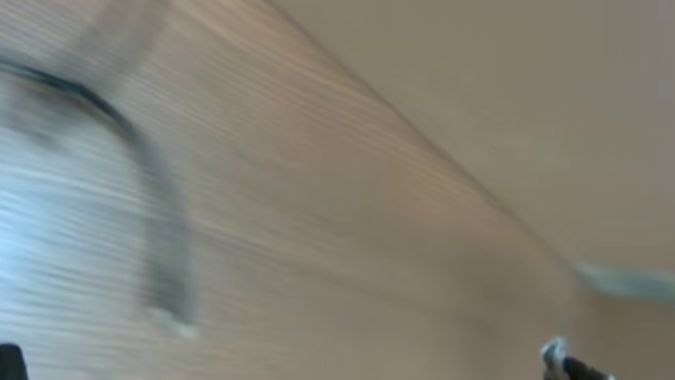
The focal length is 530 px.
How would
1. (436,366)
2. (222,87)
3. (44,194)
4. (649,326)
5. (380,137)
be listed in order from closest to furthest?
(44,194), (222,87), (380,137), (436,366), (649,326)

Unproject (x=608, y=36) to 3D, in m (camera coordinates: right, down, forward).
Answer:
(0.177, -0.101, 0.362)

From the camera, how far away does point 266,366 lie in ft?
1.206

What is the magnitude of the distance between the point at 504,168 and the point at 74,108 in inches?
20.48

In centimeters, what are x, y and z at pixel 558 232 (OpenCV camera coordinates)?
(36.1, 7.0, 90.5)

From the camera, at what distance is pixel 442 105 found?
500 millimetres

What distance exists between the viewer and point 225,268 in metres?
0.336

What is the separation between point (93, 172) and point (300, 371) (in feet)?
0.739

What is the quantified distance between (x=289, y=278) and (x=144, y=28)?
0.655 ft

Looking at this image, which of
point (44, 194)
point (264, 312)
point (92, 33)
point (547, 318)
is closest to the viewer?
point (44, 194)

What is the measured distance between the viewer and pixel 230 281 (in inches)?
13.33

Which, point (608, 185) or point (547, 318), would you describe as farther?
point (547, 318)

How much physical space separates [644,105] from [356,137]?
0.765ft

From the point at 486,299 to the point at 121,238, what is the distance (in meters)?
0.586

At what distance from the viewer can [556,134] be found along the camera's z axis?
52.7 centimetres

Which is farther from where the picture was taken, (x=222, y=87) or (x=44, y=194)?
(x=222, y=87)

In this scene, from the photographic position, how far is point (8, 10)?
22.3cm

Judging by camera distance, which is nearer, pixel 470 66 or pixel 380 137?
pixel 470 66

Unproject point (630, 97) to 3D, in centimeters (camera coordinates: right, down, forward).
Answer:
(23.0, -7.3, 43.7)

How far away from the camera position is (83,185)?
0.253 meters

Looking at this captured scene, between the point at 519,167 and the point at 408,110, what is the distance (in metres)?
0.191

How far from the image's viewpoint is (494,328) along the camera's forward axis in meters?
0.773

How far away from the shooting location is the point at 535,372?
95.2 centimetres
